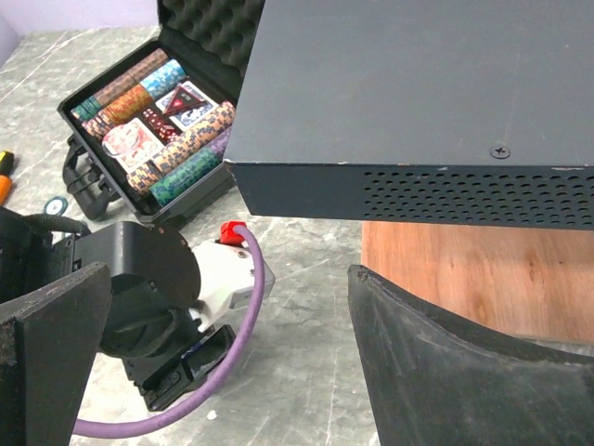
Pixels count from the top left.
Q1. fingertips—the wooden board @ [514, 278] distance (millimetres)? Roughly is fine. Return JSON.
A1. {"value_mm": 369}

